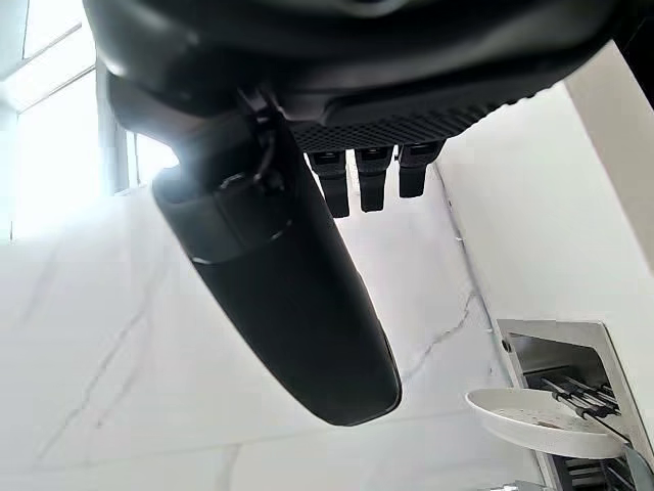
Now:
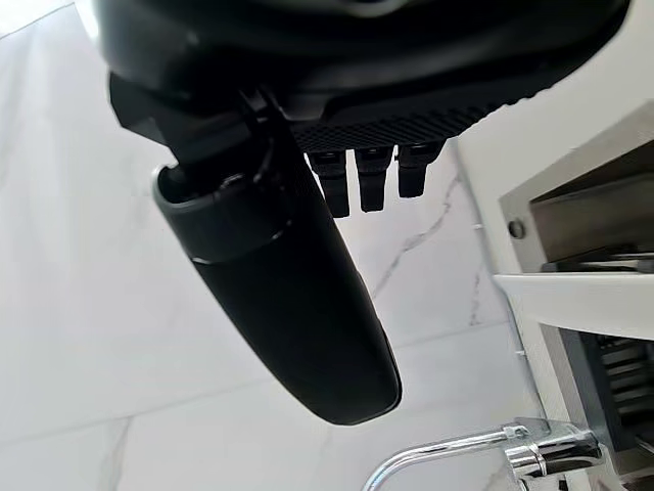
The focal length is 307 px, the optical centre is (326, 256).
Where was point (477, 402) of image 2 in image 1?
[491, 467]
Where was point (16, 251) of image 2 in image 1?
[170, 320]
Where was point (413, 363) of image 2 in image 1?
[441, 430]
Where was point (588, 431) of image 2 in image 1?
out of view
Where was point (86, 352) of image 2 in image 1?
[210, 395]
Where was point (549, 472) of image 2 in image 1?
out of view
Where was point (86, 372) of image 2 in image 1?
[209, 410]
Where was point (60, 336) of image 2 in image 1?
[194, 382]
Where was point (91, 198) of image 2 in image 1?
hidden
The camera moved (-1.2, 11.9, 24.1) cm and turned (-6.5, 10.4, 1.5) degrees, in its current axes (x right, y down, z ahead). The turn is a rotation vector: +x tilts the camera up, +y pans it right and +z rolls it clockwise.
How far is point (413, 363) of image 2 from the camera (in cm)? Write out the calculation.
Same point in image 1: (441, 430)
Lens distortion: small
Without the rotation = (441, 430) rotated by (6.5, -10.4, -1.5) degrees = (380, 378)
Shift in x = 380 - 413 = -33 px
Pixels from centre = 380 - 326 = 54 px
Depth = (focal length · move right - pixels from centre · move ahead) / shift = (307 · (-1.2) - 54 · 24.1) / (-33) = (-368.4 - 1301.4) / (-33) = -1669.8 / (-33) = 50.6 cm
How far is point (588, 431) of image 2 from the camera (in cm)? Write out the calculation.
Same point in image 1: out of view, so can't triangulate
Depth by eye ≈ 35.3 cm
